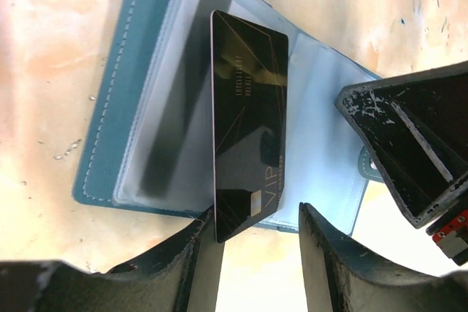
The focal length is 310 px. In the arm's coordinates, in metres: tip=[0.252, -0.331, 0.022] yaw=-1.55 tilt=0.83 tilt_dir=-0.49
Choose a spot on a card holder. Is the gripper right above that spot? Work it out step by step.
Card holder: pixel (144, 172)
Spot straight below the gripper: (259, 210)
Gap right in the image ≈ -0.051 m
Gap up in the image ≈ 0.021 m
Image right, in the arm's axes = (cos(yaw), sin(yaw)) = (cos(-1.55), sin(-1.55)) = (0.021, -1.000)
Image up, in the arm's axes = (-sin(yaw), cos(yaw)) = (1.000, 0.021)
Move = gap right × image right + gap up × image up = -0.051 × (0.021, -1.000) + 0.021 × (1.000, 0.021) = (0.020, 0.051) m
New position = tip + move = (0.252, -0.331) + (0.020, 0.051) = (0.272, -0.280) m
Length of the move = √(0.020² + 0.051²) = 0.055 m
Lined up (within 0.02 m)? 0.055 ≥ 0.02, so no
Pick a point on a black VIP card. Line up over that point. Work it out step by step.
Black VIP card: pixel (249, 48)
Spot straight below the gripper: (259, 210)
Gap right in the image ≈ -0.011 m
Gap up in the image ≈ 0.072 m
Image right, in the arm's axes = (cos(yaw), sin(yaw)) = (cos(-1.55), sin(-1.55)) = (0.021, -1.000)
Image up, in the arm's axes = (-sin(yaw), cos(yaw)) = (1.000, 0.021)
Move = gap right × image right + gap up × image up = -0.011 × (0.021, -1.000) + 0.072 × (1.000, 0.021) = (0.072, 0.013) m
New position = tip + move = (0.252, -0.331) + (0.072, 0.013) = (0.324, -0.318) m
Length of the move = √(0.072² + 0.013²) = 0.073 m
Lined up before the move (within 0.02 m)? 0.073 ≥ 0.02, so no
